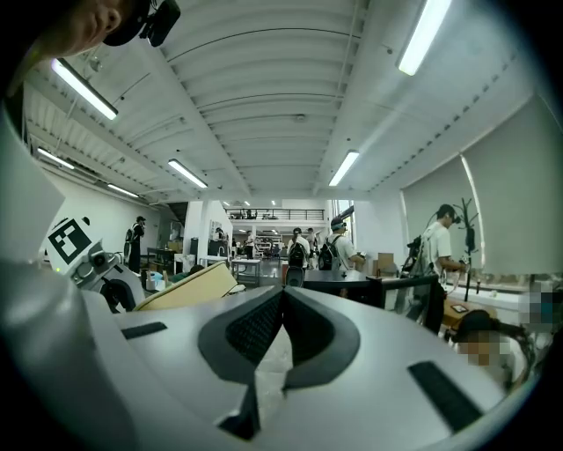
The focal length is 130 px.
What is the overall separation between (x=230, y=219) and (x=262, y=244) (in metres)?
1.495

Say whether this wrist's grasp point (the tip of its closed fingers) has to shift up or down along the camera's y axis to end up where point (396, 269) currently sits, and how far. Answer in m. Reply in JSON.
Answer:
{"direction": "down", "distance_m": 1.051}

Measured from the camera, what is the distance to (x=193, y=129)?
60.26 inches

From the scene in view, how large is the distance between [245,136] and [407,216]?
372.8cm

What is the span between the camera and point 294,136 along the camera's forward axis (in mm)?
1855

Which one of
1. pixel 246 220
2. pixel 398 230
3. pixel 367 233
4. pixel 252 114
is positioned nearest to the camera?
pixel 252 114

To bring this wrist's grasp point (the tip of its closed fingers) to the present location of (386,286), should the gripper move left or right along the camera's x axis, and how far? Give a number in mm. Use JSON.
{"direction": "right", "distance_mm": 471}

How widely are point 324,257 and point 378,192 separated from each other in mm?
2920

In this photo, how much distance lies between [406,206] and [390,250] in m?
1.170

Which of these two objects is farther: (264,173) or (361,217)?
(361,217)

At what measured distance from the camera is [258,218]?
15.595 ft

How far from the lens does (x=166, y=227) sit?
390.6 cm

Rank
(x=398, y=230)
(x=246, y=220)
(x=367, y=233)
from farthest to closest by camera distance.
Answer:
1. (x=246, y=220)
2. (x=367, y=233)
3. (x=398, y=230)

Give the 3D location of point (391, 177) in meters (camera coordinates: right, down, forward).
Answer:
(2.658, -1.087, 2.695)

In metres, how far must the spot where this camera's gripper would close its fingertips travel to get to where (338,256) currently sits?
1.783

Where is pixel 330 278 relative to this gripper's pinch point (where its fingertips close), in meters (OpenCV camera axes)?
(0.244, 0.247, 0.536)

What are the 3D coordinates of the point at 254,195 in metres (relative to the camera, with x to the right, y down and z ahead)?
(-0.892, -0.772, 3.828)

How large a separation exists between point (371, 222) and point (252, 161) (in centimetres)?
372.9

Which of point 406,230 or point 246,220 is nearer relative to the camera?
point 406,230

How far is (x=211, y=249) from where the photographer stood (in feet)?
12.212

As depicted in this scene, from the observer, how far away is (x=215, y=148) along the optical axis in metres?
1.914

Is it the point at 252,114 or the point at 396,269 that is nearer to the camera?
the point at 252,114

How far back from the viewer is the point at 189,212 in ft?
12.980

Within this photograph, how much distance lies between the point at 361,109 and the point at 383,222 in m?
2.970

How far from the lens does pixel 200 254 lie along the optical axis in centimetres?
349.4

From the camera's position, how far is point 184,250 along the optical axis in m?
3.708

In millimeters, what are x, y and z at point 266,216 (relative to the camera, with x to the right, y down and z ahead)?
(-677, -181, 4753)
